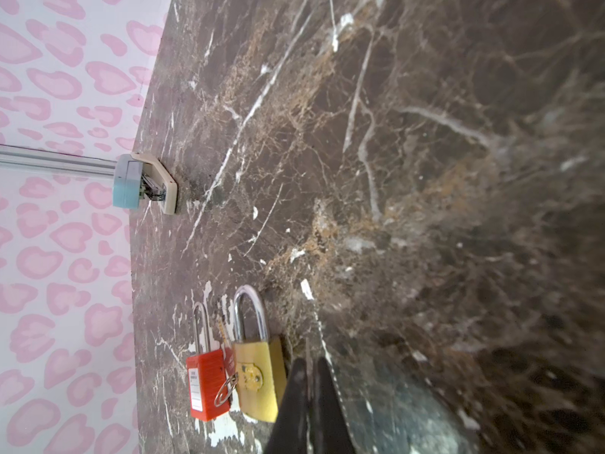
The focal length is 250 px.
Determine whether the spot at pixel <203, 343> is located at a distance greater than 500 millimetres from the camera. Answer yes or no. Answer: No
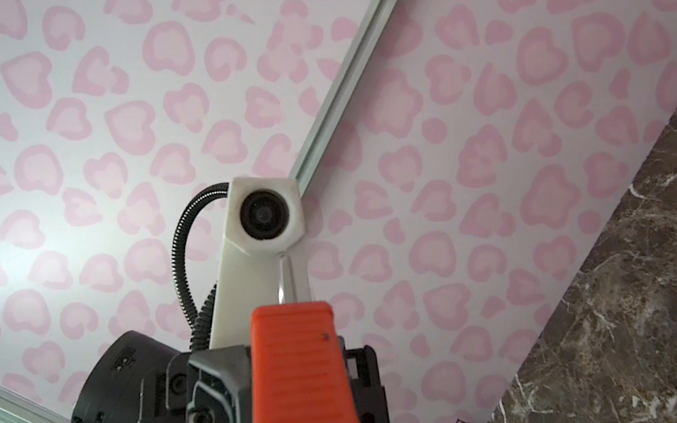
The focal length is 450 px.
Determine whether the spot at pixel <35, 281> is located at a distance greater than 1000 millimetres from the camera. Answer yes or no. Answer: No
